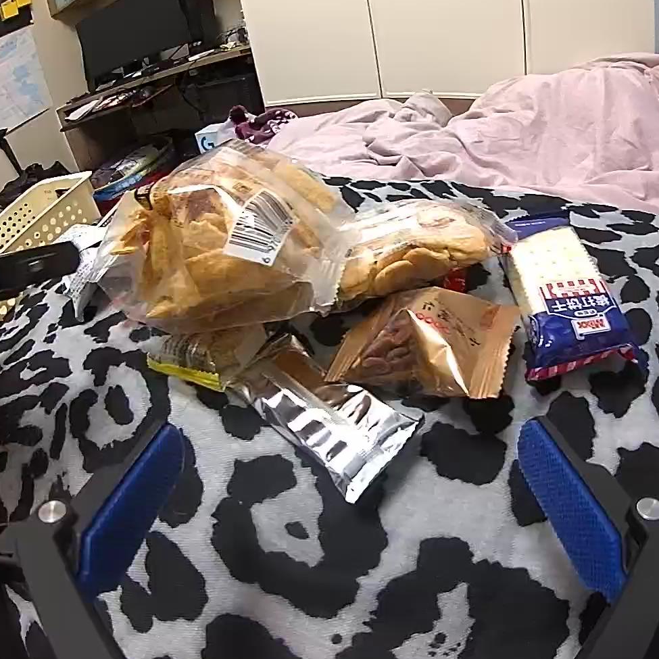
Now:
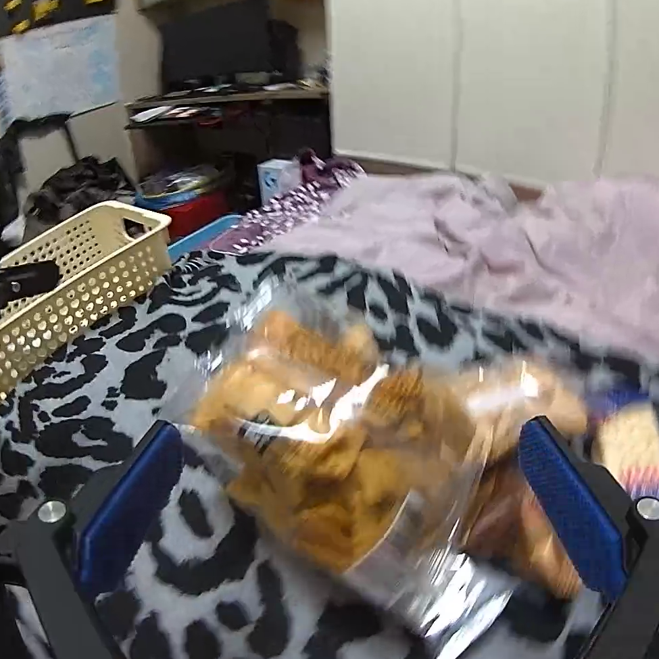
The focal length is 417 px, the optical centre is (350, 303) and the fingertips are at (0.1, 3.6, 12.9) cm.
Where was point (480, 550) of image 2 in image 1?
[379, 379]
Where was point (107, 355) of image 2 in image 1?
[47, 302]
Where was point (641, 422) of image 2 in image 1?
[559, 244]
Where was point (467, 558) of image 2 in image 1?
[368, 393]
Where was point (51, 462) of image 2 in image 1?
[3, 402]
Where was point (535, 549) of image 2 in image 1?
[437, 360]
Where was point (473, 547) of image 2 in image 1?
[368, 376]
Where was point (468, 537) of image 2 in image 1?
[358, 364]
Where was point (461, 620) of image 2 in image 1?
[368, 451]
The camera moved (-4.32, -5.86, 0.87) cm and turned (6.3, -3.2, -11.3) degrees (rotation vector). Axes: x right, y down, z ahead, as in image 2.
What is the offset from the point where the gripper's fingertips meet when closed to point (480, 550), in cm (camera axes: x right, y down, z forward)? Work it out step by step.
Match in image 1: (379, 379)
Lens distortion: too large to triangulate
Depth ≈ 15.4 cm
Right of the camera ≈ 5.7 cm
Down from the camera ≈ 10.9 cm
From the fingertips = (right, down, depth) - fingertips = (5.7, 10.9, 15.4) - (0.1, 3.6, 12.9) = (5.6, 7.3, 2.5) cm
Would the fingertips close on that exact spot? no
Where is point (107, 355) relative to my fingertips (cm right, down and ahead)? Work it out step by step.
Match in image 1: (47, 302)
Lens distortion: too large to triangulate
Depth ≈ 28.8 cm
Right of the camera ≈ -19.3 cm
Down from the camera ≈ 4.1 cm
From the fingertips = (right, down, depth) - fingertips = (-19.3, 4.1, 28.8) - (0.1, 3.6, 12.9) = (-19.4, 0.5, 15.9) cm
Would the fingertips close on that exact spot? no
